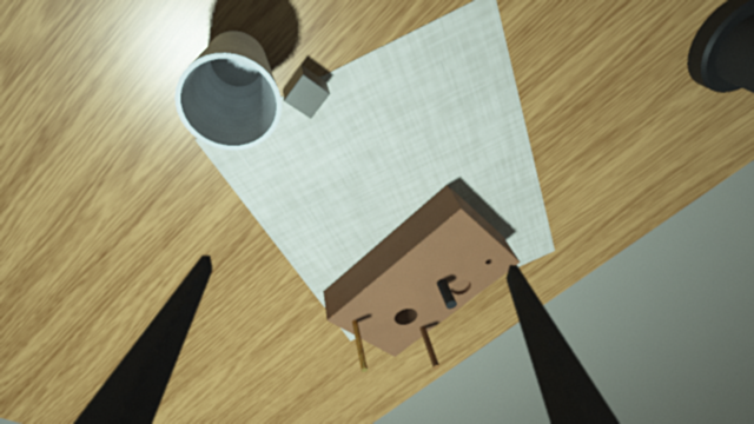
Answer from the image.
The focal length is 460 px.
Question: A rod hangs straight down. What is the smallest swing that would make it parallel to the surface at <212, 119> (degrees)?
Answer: ~6 degrees

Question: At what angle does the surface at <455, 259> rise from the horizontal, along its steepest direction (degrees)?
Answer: ~0 degrees

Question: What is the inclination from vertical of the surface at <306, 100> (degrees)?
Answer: ~90 degrees

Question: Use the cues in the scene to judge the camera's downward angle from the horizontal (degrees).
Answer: ~53 degrees

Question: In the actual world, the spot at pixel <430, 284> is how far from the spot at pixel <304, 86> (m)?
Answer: ~0.25 m

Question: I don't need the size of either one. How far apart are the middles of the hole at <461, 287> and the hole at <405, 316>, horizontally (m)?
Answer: ~0.07 m

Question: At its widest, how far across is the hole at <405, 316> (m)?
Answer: ~0.03 m

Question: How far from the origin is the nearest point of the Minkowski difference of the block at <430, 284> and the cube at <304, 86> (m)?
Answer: ~0.16 m

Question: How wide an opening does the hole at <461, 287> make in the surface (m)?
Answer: ~0.02 m

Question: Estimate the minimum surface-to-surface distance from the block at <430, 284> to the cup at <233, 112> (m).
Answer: ~0.20 m

